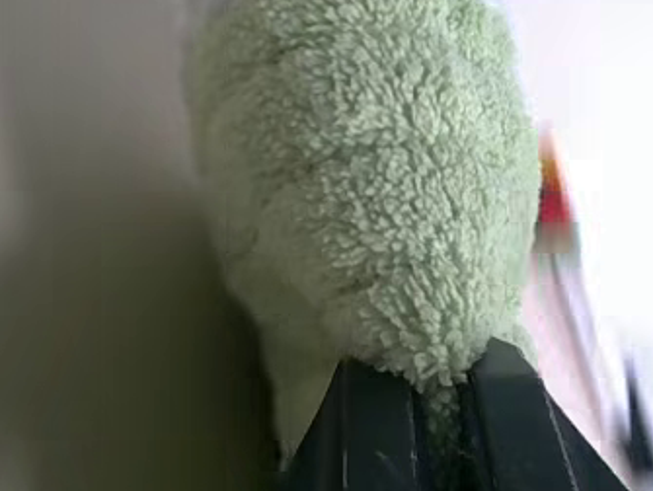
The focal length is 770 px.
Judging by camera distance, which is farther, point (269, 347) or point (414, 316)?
point (269, 347)

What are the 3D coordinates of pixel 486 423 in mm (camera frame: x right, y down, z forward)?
(15, 16, 68)

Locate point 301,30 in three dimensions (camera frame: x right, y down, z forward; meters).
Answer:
(-0.003, -0.026, 0.093)

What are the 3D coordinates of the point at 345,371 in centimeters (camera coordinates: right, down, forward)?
(0.2, 1.2, 7.5)

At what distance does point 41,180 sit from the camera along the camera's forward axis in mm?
103

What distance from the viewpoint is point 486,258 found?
0.083 m

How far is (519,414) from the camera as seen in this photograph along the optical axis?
0.069m

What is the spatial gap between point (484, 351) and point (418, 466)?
0.64 inches

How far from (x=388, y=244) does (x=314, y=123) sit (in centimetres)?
1.8

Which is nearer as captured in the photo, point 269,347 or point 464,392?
point 464,392

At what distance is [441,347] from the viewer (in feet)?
0.246

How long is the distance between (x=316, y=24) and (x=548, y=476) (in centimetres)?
5.8

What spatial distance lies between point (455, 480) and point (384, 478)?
0.011 metres

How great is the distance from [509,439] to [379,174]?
0.104 feet

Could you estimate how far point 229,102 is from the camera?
96 millimetres

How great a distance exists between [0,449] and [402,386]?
1.81 inches

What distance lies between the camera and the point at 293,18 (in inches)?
3.69

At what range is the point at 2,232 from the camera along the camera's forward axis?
3.80 inches

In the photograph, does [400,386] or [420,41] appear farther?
[420,41]

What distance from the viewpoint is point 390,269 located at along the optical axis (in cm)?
7.8

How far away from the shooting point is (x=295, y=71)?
0.298 ft
